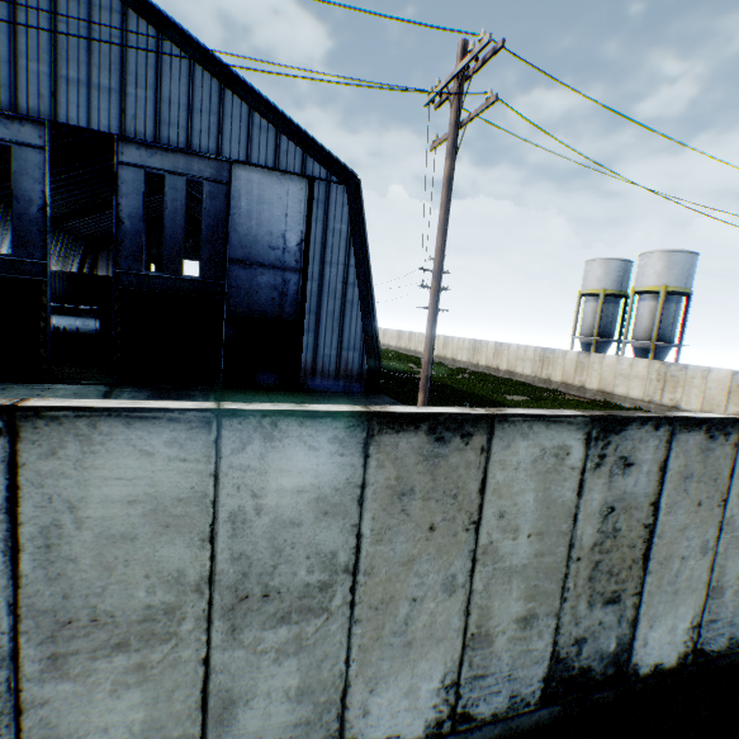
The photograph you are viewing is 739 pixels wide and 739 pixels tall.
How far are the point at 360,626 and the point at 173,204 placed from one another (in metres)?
19.2

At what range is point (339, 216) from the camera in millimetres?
20552

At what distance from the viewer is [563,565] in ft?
14.4

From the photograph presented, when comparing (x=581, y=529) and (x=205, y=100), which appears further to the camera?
(x=205, y=100)

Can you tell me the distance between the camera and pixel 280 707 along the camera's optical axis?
347 centimetres

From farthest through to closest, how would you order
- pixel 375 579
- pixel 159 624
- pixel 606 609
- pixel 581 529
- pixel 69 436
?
pixel 606 609 > pixel 581 529 > pixel 375 579 > pixel 159 624 > pixel 69 436

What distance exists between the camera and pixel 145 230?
17.6 m

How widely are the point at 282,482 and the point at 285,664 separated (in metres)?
1.65

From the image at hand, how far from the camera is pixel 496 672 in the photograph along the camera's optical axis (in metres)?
4.27

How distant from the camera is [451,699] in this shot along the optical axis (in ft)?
13.5

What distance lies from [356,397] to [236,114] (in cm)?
1422

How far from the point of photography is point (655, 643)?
513 cm

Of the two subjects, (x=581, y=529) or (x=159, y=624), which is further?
(x=581, y=529)

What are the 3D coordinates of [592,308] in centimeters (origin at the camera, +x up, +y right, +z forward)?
(600, 2193, 4027)

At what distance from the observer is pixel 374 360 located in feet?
73.1

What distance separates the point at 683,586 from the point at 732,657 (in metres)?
1.87

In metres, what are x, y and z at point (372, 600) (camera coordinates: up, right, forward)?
(-2.08, 0.02, 3.63)

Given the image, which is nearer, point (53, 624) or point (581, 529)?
point (53, 624)

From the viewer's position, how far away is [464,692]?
164 inches

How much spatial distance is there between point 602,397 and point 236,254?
93.0ft

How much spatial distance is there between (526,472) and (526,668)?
90.2 inches

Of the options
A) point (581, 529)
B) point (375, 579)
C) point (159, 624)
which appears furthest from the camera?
point (581, 529)

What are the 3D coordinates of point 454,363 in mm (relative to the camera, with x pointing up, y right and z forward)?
(813, 10745, 51706)
